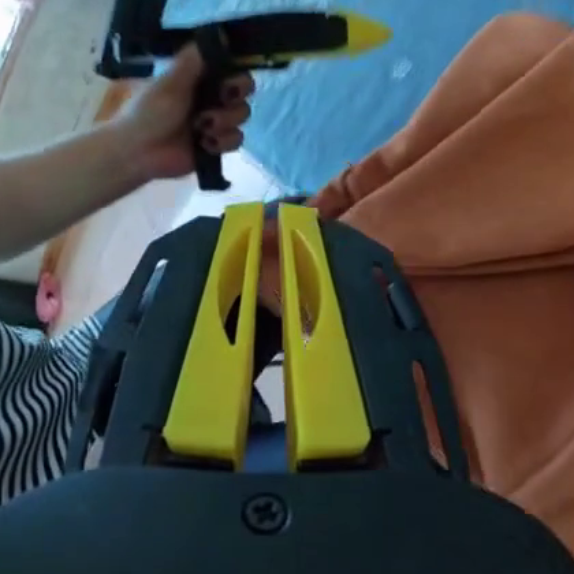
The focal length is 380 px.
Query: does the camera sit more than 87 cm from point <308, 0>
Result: no
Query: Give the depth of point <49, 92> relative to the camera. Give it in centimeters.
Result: 316.1 cm, roughly.
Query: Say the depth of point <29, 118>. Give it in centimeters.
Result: Maybe 322.2 cm.
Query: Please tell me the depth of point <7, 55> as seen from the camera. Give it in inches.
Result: Maybe 105.4 in.
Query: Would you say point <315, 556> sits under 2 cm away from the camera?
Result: no
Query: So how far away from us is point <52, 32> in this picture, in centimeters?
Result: Around 274.7 cm.
